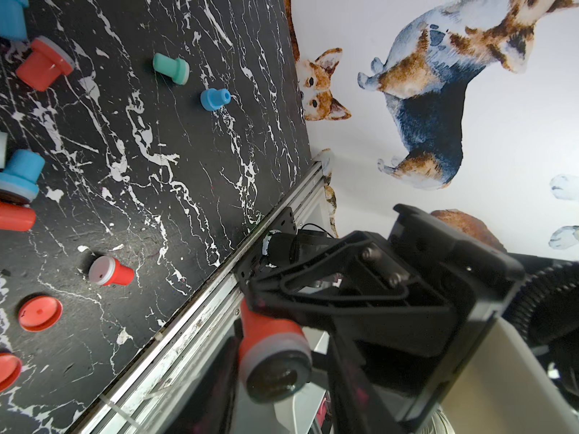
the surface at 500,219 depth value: 0.54 metres
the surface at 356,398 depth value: 0.07 metres
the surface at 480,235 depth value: 0.57 metres
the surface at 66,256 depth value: 0.22 metres
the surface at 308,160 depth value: 0.62 metres
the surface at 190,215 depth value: 0.33 metres
